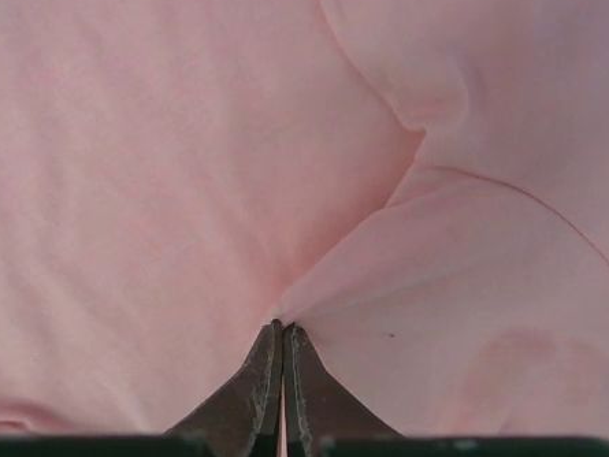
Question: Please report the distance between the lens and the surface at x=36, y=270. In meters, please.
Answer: 0.178 meters

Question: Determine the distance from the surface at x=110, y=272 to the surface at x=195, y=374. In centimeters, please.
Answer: 5.0 centimeters

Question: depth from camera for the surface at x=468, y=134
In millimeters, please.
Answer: 168 millimeters

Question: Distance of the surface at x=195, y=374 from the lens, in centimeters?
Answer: 19.6 centimeters

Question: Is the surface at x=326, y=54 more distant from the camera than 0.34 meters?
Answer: No

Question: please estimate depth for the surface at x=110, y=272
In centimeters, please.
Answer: 17.9 centimeters

